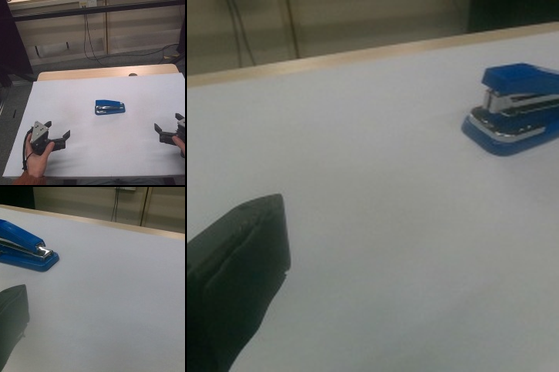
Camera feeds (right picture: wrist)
closest to lens, the spot at (x=440, y=107) or the stapler at (x=531, y=109) = stapler at (x=531, y=109)
depth order the spot at (x=274, y=265) vs the spot at (x=468, y=227) - farther = spot at (x=468, y=227)
the spot at (x=457, y=352) camera range (millimetres) = 149
nearer item, the spot at (x=234, y=165) vs the spot at (x=516, y=264) = spot at (x=516, y=264)
camera-to-spot at (x=527, y=236) distance (millimetres) = 198
